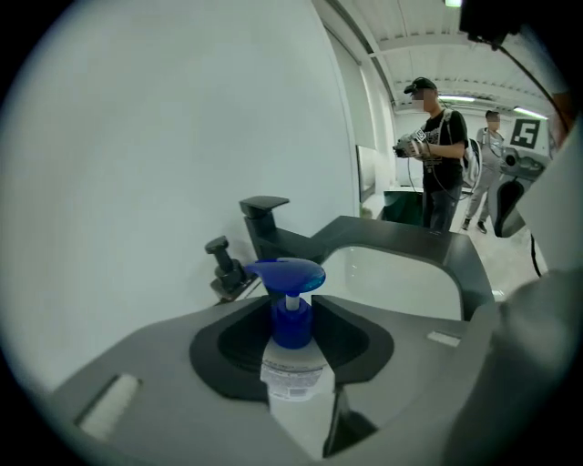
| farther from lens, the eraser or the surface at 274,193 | Not visible |
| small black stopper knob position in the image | 222,258 |
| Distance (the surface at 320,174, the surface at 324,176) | 0.03 metres |
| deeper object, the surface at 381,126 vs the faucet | The surface at 381,126 |
